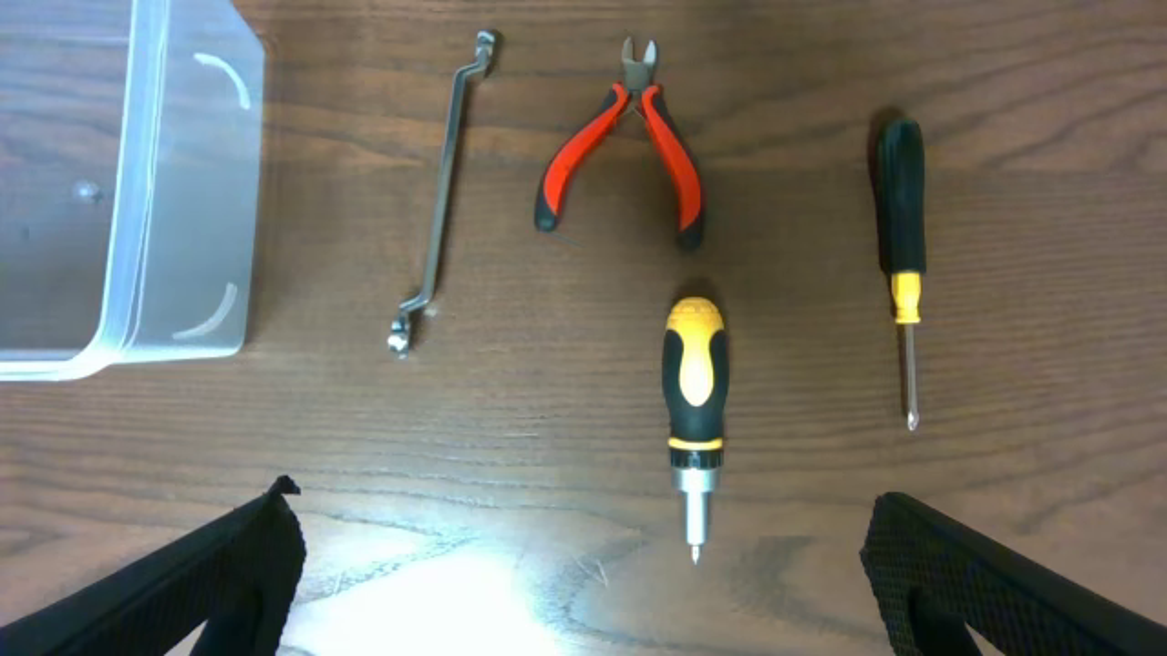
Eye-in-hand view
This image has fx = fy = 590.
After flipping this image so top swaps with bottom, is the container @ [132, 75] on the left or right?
left

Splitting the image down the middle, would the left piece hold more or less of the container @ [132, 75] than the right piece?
more

